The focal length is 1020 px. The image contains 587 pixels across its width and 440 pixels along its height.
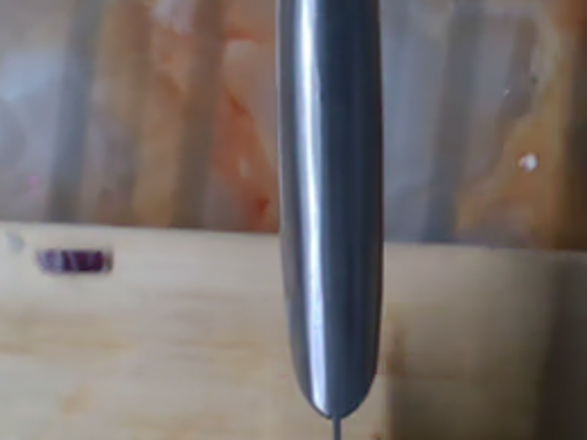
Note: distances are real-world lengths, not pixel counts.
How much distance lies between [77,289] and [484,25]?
14.7cm

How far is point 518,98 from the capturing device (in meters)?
0.312

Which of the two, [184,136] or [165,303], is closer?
[165,303]

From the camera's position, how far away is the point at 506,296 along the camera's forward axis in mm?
289

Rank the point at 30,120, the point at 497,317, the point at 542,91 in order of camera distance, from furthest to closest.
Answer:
the point at 30,120, the point at 542,91, the point at 497,317

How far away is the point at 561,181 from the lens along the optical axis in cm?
30.8

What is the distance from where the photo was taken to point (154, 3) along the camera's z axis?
0.329 meters

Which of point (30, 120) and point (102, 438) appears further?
point (30, 120)

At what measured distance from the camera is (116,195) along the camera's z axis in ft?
1.069

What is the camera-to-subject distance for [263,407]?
296mm

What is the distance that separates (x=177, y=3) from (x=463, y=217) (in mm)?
113

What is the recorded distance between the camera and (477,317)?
0.950 feet

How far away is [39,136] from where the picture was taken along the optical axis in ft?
1.085

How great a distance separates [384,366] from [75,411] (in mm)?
92

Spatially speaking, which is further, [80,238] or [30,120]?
[30,120]

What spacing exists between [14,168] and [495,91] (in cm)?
15.3

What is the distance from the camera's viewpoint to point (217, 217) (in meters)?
0.321

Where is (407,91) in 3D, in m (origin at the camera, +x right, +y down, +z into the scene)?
(0.035, -0.040, 0.316)

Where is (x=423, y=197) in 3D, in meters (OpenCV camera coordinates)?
(0.040, -0.007, 0.313)

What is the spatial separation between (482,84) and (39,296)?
14.8 cm

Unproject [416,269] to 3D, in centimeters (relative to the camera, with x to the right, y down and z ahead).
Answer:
(3.6, 1.4, 29.3)

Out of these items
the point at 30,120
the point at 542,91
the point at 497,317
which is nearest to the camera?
the point at 497,317

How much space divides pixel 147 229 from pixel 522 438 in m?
0.126
